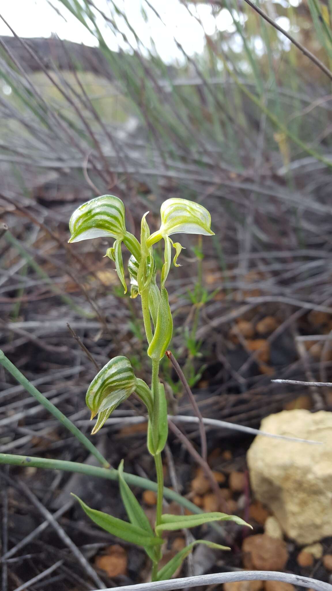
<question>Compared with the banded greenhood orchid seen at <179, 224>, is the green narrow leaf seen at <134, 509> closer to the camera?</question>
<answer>no</answer>
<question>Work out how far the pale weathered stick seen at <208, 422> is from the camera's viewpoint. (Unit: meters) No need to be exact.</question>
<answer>0.18 meters</answer>
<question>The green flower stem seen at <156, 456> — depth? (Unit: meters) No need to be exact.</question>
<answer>0.15 meters</answer>
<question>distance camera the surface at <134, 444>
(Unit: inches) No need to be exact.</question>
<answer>9 inches</answer>
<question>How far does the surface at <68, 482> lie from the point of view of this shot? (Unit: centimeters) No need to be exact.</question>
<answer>20 centimeters</answer>
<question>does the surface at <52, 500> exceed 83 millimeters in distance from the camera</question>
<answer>yes</answer>
